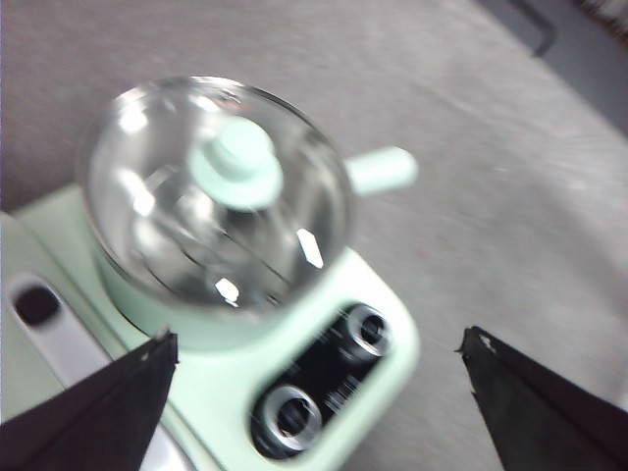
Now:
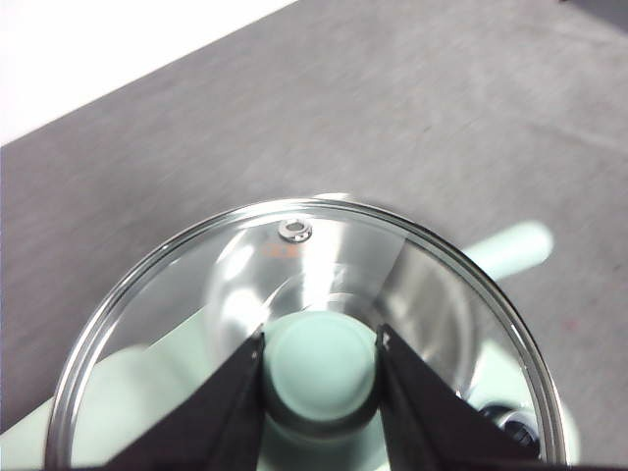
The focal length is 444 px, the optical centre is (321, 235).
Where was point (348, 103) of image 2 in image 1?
[249, 25]
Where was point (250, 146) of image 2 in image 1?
[138, 44]
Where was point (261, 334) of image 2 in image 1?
moved
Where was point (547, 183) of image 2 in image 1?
[419, 135]
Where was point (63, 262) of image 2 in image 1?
out of view
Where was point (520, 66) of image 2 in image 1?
[411, 30]
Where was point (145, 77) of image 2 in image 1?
out of view
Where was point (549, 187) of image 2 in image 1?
[420, 140]
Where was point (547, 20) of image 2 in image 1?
out of view
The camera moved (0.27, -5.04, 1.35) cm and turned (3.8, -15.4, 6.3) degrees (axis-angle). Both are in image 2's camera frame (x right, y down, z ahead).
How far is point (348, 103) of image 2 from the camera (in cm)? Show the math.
In image 1: (249, 25)
Lens distortion: small
Corrected for the turn = (249, 25) rotated by (-3.8, 15.4, -6.3) degrees = (349, 65)
Shift in y = 65 − 103 = -38 px
Pixels from centre = 65 − 235 = -170 px
Depth = (focal length × move down − pixels from centre × move ahead) ÷ shift = (444 × (-5.04) − (-170) × 1.35) ÷ (-38) = (-2237.76 − (-229.5)) ÷ (-38) = -2008.26 ÷ (-38) = 52.8 cm
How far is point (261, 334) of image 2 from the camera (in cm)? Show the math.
In image 1: it moved, so can't triangulate
Depth by eye ≈ 11.6 cm
